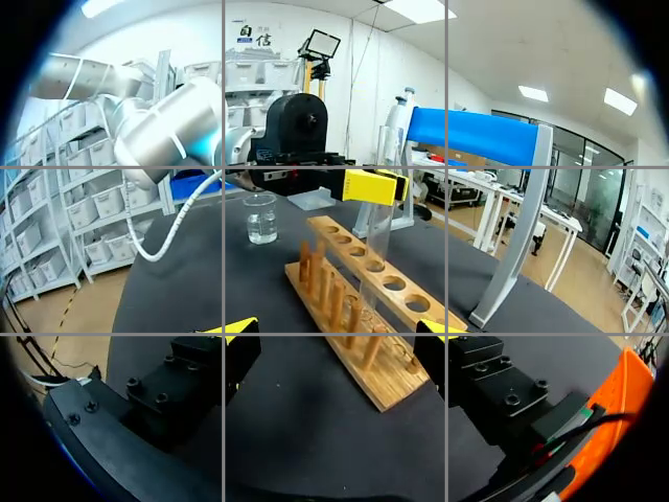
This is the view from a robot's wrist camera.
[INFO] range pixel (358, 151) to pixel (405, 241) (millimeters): 2510
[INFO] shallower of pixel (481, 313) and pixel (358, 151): pixel (481, 313)
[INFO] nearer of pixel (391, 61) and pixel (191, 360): pixel (191, 360)
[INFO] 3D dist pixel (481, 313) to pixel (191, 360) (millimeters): 307
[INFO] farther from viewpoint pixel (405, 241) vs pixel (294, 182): pixel (405, 241)
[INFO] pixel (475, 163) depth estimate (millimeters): 2768
